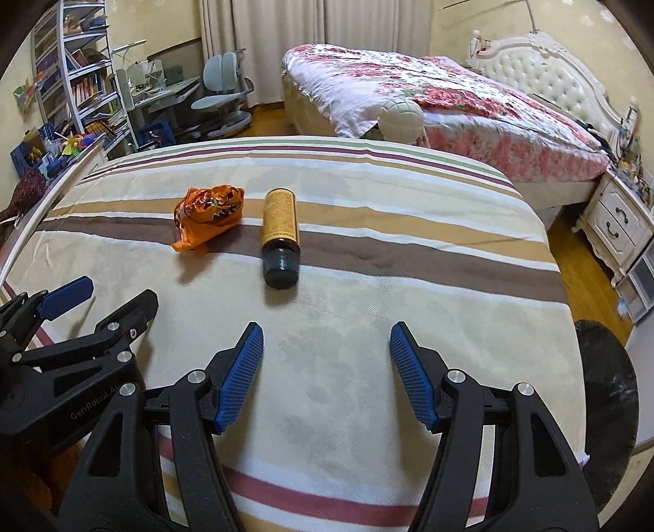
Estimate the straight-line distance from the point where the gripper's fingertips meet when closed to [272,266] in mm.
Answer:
47

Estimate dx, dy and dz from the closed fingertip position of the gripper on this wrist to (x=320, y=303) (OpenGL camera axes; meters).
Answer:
(-0.005, 0.015, -0.008)

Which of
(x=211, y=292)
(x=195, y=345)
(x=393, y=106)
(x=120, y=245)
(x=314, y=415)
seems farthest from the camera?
(x=393, y=106)

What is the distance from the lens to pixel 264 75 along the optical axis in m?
2.02

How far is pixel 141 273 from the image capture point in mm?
153

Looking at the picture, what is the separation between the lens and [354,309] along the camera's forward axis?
134 mm

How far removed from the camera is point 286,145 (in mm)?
269

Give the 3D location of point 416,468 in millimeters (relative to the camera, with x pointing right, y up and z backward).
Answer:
(40, -91, -80)

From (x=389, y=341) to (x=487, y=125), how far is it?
0.66m

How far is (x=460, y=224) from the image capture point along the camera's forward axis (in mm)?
179

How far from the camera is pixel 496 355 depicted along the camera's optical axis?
0.11 meters

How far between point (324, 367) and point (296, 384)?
0.61 inches

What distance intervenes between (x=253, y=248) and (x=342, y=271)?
62mm

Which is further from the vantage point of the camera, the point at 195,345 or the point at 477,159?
the point at 477,159

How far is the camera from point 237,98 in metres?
1.73

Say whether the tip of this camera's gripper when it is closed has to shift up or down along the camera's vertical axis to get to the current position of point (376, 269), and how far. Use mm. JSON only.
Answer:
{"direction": "up", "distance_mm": 33}

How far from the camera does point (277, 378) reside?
11.0 cm

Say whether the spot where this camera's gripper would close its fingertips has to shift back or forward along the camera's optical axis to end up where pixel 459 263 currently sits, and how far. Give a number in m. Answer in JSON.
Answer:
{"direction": "forward", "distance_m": 0.024}

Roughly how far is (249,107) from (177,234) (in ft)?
8.99

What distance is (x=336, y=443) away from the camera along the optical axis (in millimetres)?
90

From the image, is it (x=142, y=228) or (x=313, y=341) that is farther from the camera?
(x=142, y=228)

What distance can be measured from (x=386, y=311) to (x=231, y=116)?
248.5 cm

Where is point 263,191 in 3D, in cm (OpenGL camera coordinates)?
(-5.6, 6.3, -20.8)

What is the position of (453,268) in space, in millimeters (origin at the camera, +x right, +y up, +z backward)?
(82, -3, -151)

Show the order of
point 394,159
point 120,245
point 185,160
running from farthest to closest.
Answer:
point 185,160
point 394,159
point 120,245

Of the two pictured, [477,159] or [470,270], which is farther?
[477,159]

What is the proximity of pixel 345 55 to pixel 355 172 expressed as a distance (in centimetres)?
172.7
